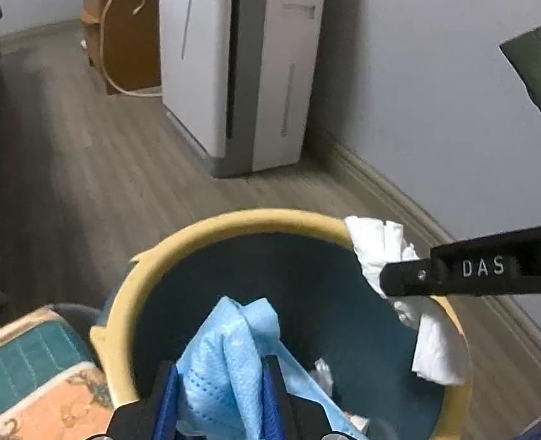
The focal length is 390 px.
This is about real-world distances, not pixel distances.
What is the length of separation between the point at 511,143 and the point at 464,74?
0.138 metres

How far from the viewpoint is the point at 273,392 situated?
0.302ft

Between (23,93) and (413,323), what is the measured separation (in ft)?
5.197

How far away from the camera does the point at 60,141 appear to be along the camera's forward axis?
0.949 m

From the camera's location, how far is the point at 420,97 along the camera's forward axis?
0.666 meters

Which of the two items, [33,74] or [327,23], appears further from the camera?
[33,74]

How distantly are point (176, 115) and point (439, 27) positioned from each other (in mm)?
689

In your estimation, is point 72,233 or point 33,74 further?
point 33,74

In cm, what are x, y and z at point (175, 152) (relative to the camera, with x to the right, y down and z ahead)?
(-23.1, -17.2, 93.8)

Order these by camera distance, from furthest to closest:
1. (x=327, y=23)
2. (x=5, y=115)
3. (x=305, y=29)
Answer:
(x=5, y=115)
(x=327, y=23)
(x=305, y=29)

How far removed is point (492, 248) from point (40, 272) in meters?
0.671

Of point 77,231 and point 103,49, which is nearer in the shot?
point 77,231

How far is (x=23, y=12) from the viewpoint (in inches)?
81.49

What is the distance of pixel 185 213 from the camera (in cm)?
75.2

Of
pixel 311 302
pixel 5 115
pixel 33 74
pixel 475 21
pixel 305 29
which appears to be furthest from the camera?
pixel 33 74

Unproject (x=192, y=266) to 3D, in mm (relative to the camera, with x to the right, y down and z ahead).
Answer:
(-63, 38, 311)

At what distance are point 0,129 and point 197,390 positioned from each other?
1.271 m

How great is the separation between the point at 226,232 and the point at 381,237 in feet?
0.469

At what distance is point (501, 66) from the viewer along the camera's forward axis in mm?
498

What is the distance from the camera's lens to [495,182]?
0.572 meters

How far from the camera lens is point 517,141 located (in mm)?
515

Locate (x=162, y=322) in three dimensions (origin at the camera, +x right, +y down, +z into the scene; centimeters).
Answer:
(-8.4, 7.9, 28.6)

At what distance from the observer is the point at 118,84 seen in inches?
47.70
